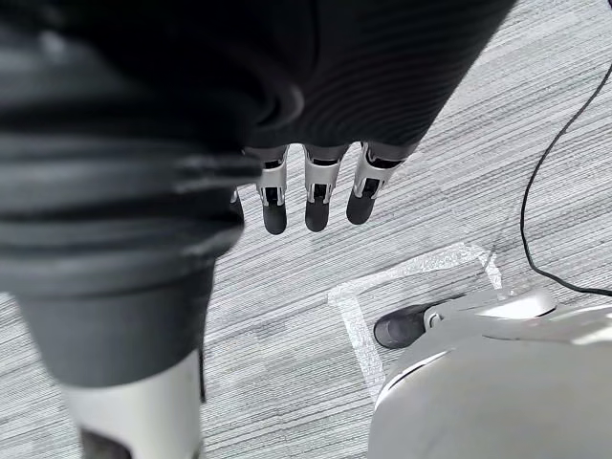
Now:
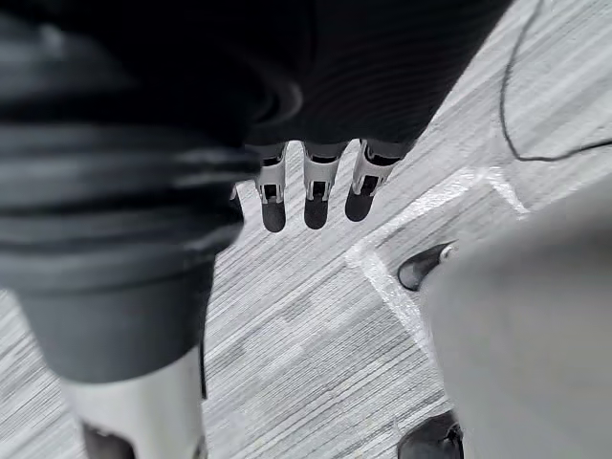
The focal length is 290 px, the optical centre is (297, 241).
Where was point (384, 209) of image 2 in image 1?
[376, 260]
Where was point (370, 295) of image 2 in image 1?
[341, 337]
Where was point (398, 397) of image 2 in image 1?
[339, 442]
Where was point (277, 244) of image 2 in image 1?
[270, 263]
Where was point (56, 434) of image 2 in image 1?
[23, 379]
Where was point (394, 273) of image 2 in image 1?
[369, 323]
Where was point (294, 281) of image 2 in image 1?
[274, 303]
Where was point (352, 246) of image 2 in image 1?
[337, 285]
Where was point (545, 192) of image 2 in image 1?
[531, 288]
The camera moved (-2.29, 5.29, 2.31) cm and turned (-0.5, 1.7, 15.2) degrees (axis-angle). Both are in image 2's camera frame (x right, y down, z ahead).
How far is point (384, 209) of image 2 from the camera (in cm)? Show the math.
Match in image 1: (376, 260)
Lens distortion: small
With the camera's turn undone = (376, 260) rotated by (0.5, -1.7, -15.2) degrees = (369, 237)
Disparity in y = 237 - 209 = 28 px
Pixels from centre = 237 - 241 = -4 px
Depth = (focal length × move down - pixels from centre × move ahead) / disparity = (290 × 5.29 - (-4) × 2.31) / 28 = (1534.1 - (-9.24)) / 28 = 1543.34 / 28 = 55.1 cm
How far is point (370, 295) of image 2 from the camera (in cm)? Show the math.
Match in image 1: (341, 337)
Lens distortion: small
With the camera's turn undone = (341, 337) rotated by (0.5, -1.7, -15.2) degrees = (355, 320)
Disparity in y = 320 - 295 = 25 px
Pixels from centre = 320 - 241 = 79 px
Depth = (focal length × move down - pixels from centre × move ahead) / disparity = (290 × 5.29 - 79 × 2.31) / 25 = (1534.1 - 182.49) / 25 = 1351.61 / 25 = 54.1 cm
